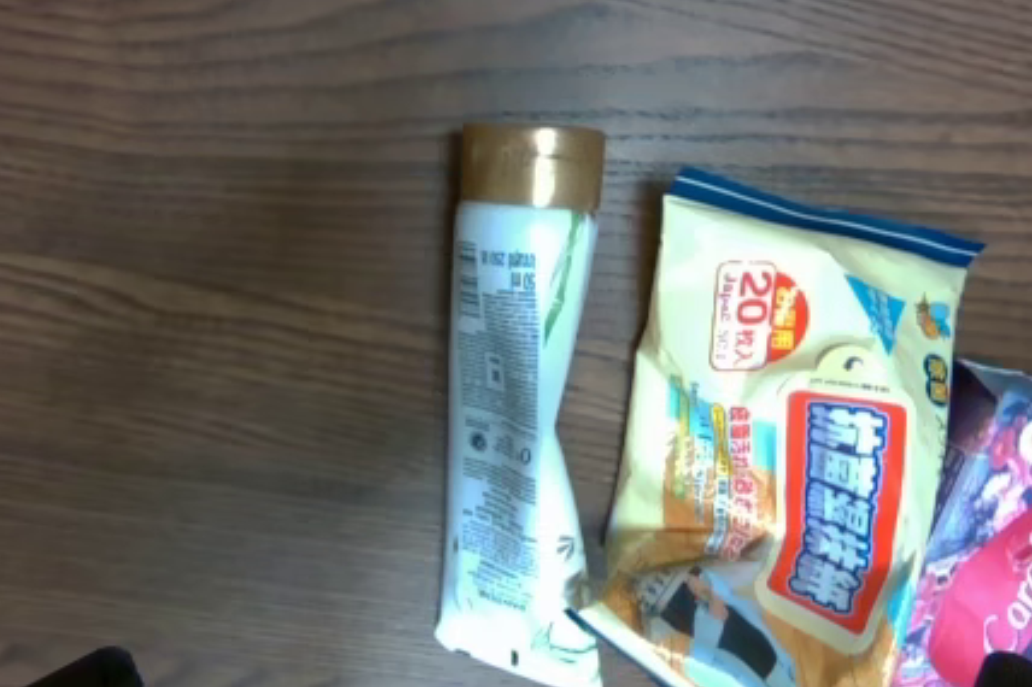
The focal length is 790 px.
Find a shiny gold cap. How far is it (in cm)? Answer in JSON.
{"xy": [531, 165], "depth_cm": 24.5}
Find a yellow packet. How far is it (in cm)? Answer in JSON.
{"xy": [794, 355], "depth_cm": 27.5}
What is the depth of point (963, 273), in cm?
30.5
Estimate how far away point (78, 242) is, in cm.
28.2
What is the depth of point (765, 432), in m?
0.286
